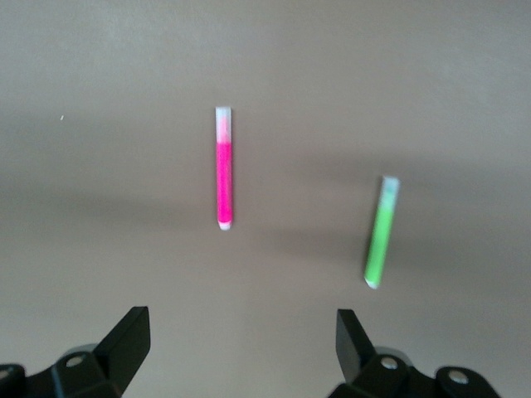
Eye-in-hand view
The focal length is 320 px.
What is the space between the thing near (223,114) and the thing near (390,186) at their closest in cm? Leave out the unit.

16.2

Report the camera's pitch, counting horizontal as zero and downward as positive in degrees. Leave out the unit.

72

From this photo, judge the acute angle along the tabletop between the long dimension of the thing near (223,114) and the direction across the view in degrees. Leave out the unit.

88

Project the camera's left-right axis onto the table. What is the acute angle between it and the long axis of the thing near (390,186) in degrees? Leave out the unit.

86

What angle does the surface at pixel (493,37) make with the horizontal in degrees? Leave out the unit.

0

